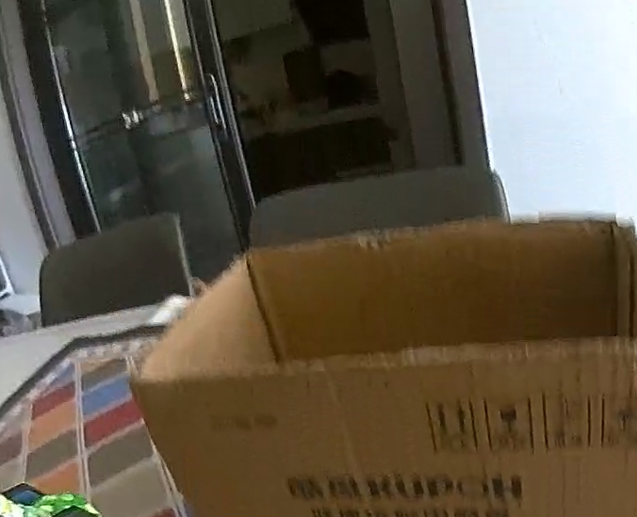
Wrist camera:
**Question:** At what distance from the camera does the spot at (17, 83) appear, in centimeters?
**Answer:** 186.3cm.

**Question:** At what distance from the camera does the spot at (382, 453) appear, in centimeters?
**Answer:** 21.9cm.

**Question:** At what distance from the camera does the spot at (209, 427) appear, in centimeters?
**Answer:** 24.2cm.

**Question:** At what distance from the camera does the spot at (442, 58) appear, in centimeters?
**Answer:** 140.3cm.

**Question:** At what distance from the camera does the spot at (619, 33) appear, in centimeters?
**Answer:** 117.3cm.

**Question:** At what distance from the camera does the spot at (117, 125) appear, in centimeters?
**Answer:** 189.5cm.

